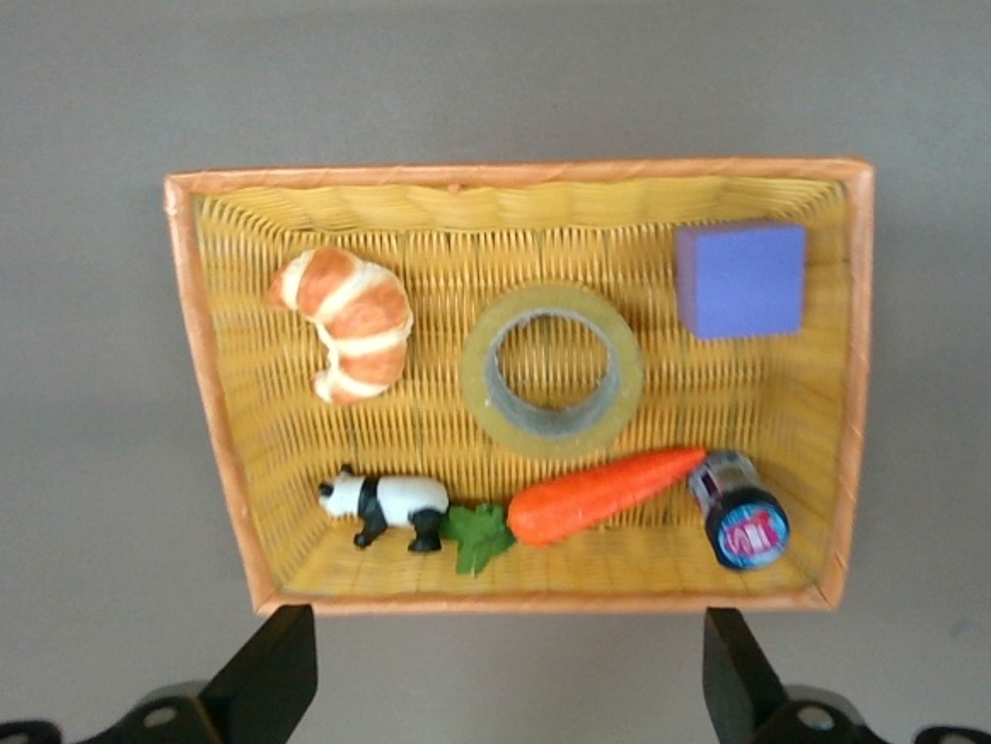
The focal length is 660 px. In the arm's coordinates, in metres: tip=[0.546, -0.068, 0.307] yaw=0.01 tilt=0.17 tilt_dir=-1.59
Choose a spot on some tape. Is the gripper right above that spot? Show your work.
Tape: pixel (533, 430)
Where the gripper would land: (538, 375)
Offset right in the image ≈ -0.003 m
Offset up in the image ≈ -0.026 m
Image right, in the arm's axes = (cos(yaw), sin(yaw)) = (cos(0.01), sin(0.01)) = (1.000, 0.010)
Image up, in the arm's axes = (-sin(yaw), cos(yaw)) = (-0.010, 1.000)
Move = offset right × image right + offset up × image up = -0.003 × (1.000, 0.010) + (-0.026) × (-0.010, 1.000) = (-0.003, -0.026) m
New position = tip + move = (0.546, -0.068) + (-0.003, -0.026) = (0.543, -0.094) m
Distance to move = √((-0.003)² + (-0.026)²) = 0.026 m
Lined up (within 0.02 m)? 0.026 ≥ 0.02, so no
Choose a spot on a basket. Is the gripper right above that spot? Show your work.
Basket: pixel (468, 234)
Where the gripper would land: (538, 375)
Offset right in the image ≈ -0.044 m
Offset up in the image ≈ 0.095 m
Image right, in the arm's axes = (cos(yaw), sin(yaw)) = (cos(0.01), sin(0.01)) = (1.000, 0.010)
Image up, in the arm's axes = (-sin(yaw), cos(yaw)) = (-0.010, 1.000)
Move = offset right × image right + offset up × image up = -0.044 × (1.000, 0.010) + 0.095 × (-0.010, 1.000) = (-0.045, 0.095) m
New position = tip + move = (0.546, -0.068) + (-0.045, 0.095) = (0.501, 0.027) m
Distance to move = √((-0.045)² + 0.095²) = 0.105 m
Lined up (within 0.02 m)? 0.105 ≥ 0.02, so no
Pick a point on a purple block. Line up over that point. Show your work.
Purple block: pixel (741, 270)
Where the gripper would land: (538, 375)
Offset right in the image ≈ 0.118 m
Offset up in the image ≈ 0.075 m
Image right, in the arm's axes = (cos(yaw), sin(yaw)) = (cos(0.01), sin(0.01)) = (1.000, 0.010)
Image up, in the arm's axes = (-sin(yaw), cos(yaw)) = (-0.010, 1.000)
Move = offset right × image right + offset up × image up = 0.118 × (1.000, 0.010) + 0.075 × (-0.010, 1.000) = (0.117, 0.076) m
New position = tip + move = (0.546, -0.068) + (0.117, 0.076) = (0.663, 0.008) m
Distance to move = √(0.117² + 0.076²) = 0.140 m
Lined up before moving (within 0.02 m)? 0.140 ≥ 0.02, so no
